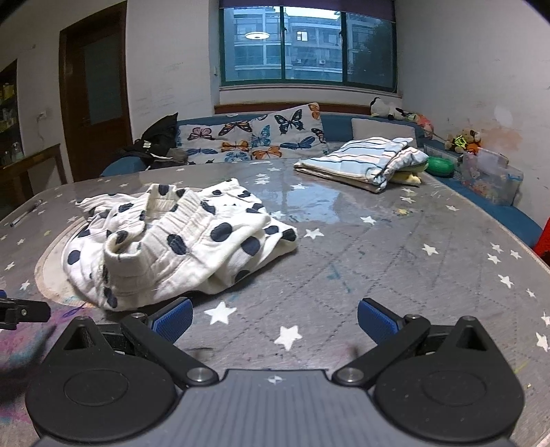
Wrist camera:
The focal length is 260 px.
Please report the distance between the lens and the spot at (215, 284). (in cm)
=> about 21.1 cm
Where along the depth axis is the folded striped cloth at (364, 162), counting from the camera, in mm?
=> about 440 mm
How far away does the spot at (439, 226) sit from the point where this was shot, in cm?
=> about 31.4 cm
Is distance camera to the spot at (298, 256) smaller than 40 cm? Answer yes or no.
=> yes
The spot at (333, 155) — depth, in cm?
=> about 51.6 cm
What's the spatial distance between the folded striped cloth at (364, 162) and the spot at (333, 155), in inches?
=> about 3.7 in
